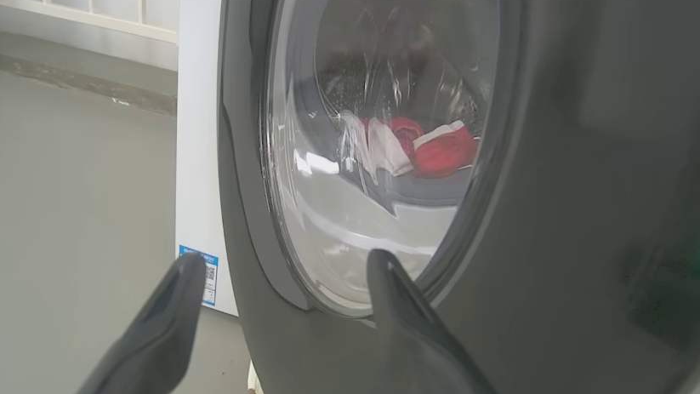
camera range to the surface at column 159, row 214: 94.5 cm
the surface at column 8, row 51 observed depth: 141.5 cm
real distance the surface at column 31, row 391 to the surface at column 48, row 301: 18.4 cm
d(the surface at column 93, row 311, the surface at column 44, row 275): 14.5 cm
